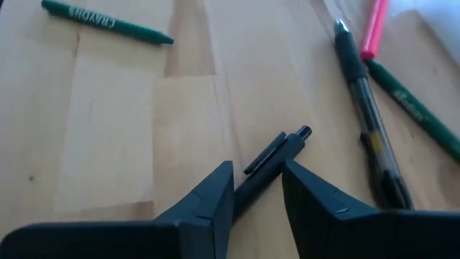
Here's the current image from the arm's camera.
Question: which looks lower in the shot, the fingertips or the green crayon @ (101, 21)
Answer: the fingertips

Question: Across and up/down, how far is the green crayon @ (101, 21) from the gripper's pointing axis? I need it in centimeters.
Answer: left by 8.5 centimeters and up by 6.7 centimeters

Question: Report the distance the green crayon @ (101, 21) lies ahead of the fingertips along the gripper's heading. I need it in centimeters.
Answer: 4.7 centimeters

